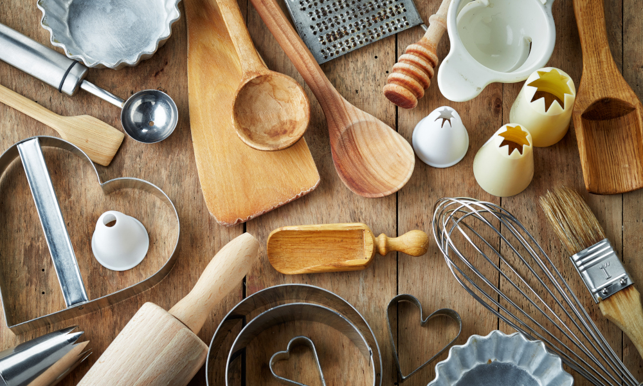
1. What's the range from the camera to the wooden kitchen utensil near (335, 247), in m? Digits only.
0.517
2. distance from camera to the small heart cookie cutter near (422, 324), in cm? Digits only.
51.3
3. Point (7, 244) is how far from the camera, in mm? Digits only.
519
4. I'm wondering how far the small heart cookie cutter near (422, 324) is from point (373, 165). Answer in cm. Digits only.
14.3
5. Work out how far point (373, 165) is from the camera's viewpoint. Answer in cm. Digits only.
53.3
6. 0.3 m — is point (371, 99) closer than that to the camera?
No.
